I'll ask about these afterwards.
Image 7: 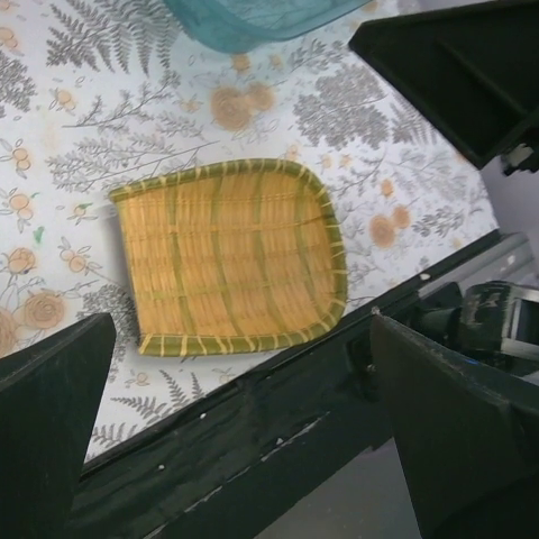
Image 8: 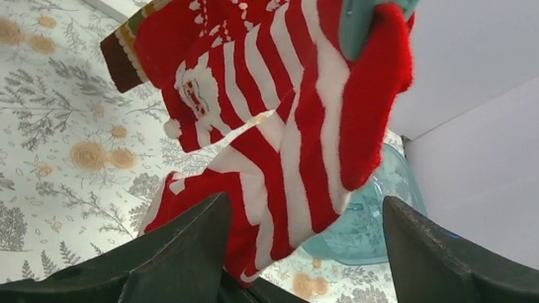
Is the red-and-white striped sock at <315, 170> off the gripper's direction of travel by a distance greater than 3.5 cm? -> No
